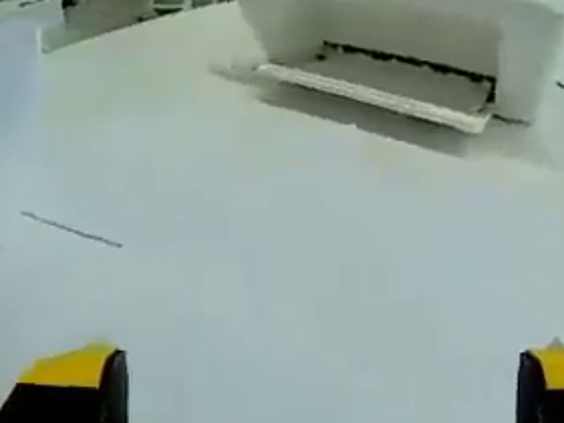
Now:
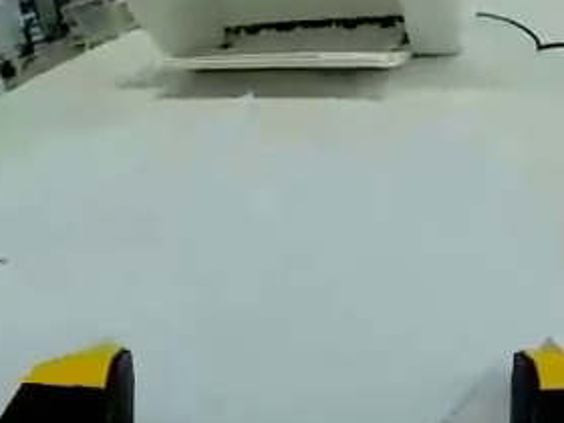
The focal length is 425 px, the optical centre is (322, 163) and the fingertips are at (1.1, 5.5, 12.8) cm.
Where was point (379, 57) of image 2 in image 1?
[466, 119]
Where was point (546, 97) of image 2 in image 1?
out of view
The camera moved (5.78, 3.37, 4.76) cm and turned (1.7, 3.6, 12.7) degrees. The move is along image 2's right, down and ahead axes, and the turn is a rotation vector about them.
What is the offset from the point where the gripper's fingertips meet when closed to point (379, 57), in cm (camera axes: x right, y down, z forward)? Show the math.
Match in image 1: (466, 119)
Lens distortion: too large to triangulate
Depth by eye ≈ 34.5 cm
Right of the camera ≈ 4.8 cm
Down from the camera ≈ -8.9 cm
Offset = (right, down, depth) - fingertips = (4.8, -8.9, 34.5) - (1.1, 5.5, 12.8) = (3.7, -14.4, 21.7) cm
Would the fingertips close on that exact spot? no
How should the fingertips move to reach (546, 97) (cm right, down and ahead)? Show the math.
Match in image 1: out of view, so can't triangulate
Depth by eye ≈ 29.7 cm
Right of the camera ≈ 17.6 cm
Down from the camera ≈ -5.2 cm
Offset = (right, down, depth) - fingertips = (17.6, -5.2, 29.7) - (1.1, 5.5, 12.8) = (16.5, -10.7, 16.9) cm
Would the fingertips close on that exact spot? no
